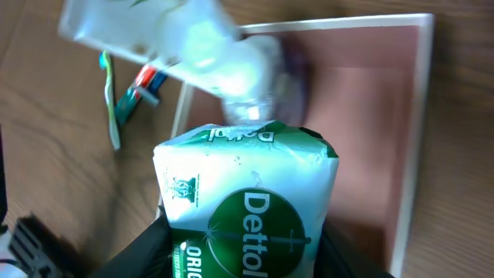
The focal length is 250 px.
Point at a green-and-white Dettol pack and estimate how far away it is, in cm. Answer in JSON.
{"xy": [245, 174], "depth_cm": 6.9}
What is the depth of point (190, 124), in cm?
25.8
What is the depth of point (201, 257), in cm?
7.5
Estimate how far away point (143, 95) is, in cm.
36.8
